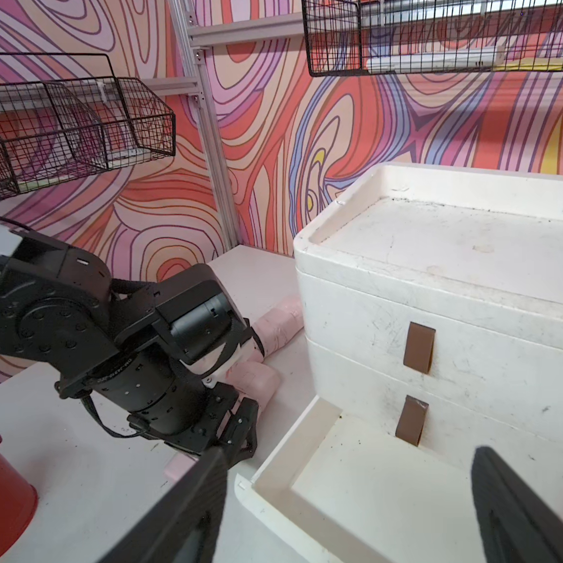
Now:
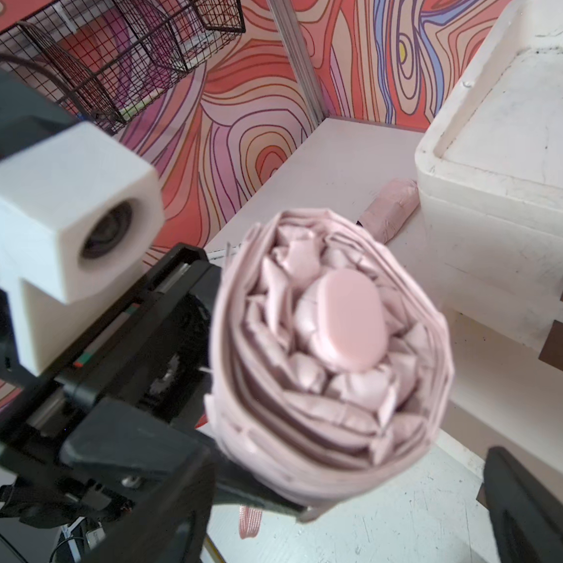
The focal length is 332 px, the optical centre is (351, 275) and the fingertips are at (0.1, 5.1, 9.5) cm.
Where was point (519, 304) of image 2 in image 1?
[379, 381]
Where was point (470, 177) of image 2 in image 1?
[333, 255]
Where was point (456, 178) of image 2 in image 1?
[322, 255]
